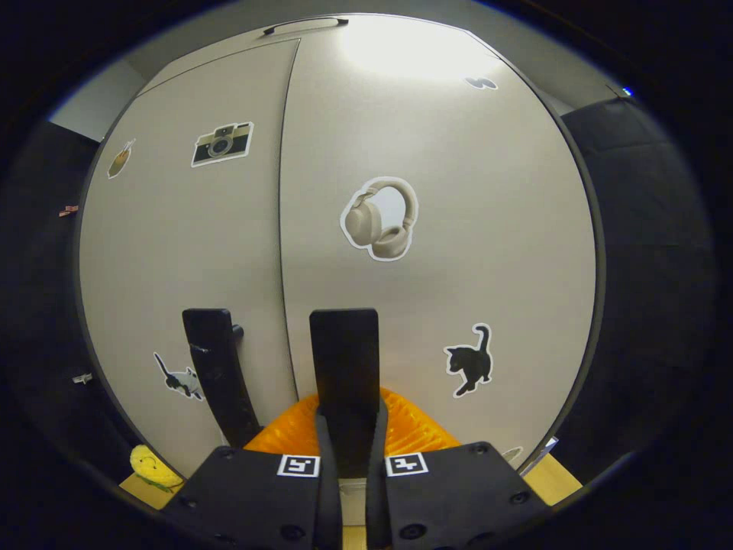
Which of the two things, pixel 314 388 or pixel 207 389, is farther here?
pixel 314 388

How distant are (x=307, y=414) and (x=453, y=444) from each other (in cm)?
7.2

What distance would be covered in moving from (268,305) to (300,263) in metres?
0.03

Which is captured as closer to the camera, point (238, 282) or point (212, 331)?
point (212, 331)

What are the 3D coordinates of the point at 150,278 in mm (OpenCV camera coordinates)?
(-156, 2, 127)

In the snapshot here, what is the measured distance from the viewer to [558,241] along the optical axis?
139mm

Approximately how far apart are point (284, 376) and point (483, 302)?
133mm

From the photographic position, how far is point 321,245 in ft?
0.43

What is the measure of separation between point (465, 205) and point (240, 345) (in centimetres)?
16.9

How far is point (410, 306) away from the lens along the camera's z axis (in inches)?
5.34

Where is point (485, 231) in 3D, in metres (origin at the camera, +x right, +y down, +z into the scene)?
(0.073, -0.031, 0.136)

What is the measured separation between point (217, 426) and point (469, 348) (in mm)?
202

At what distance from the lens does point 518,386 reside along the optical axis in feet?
0.46

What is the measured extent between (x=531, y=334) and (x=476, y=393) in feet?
0.20

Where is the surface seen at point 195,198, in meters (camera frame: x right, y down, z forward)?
(-0.114, -0.060, 0.129)

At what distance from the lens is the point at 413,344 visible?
5.37 inches

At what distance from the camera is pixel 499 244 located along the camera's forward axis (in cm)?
13.7

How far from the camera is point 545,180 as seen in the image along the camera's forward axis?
13.7 cm

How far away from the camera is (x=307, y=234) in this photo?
5.20 inches

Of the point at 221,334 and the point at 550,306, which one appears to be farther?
the point at 550,306

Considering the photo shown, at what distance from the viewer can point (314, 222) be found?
13.2cm
